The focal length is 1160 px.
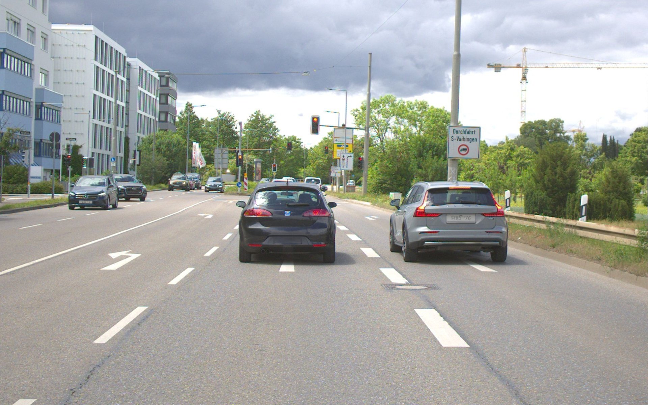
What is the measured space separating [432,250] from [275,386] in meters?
12.1

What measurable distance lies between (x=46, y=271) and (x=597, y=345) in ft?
33.3

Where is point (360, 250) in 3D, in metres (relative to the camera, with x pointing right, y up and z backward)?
(0.81, -1.10, -24.50)

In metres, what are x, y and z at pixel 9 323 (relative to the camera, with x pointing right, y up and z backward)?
(-3.21, -1.28, -11.92)

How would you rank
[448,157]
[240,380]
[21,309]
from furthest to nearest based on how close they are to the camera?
[448,157] → [21,309] → [240,380]

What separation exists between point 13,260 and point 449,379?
13.2 meters

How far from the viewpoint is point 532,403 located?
802 cm

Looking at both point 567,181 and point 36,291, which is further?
point 567,181

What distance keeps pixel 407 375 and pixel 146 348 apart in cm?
258

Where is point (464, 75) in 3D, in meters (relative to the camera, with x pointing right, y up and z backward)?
(5.46, 4.69, -44.37)

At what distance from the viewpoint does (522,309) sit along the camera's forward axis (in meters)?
13.5

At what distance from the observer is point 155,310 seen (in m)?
13.2

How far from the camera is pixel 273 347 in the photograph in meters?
10.5

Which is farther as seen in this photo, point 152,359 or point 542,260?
point 542,260

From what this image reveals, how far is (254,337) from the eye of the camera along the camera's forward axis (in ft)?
36.1

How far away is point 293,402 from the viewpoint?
795 cm

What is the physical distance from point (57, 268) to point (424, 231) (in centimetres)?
621

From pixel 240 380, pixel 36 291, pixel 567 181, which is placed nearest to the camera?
pixel 240 380

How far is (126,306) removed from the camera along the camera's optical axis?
13629 mm

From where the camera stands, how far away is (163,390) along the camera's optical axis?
835cm

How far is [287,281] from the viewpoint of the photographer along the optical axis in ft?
55.6

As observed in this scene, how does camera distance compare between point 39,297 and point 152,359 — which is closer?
point 152,359

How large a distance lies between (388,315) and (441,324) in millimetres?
902
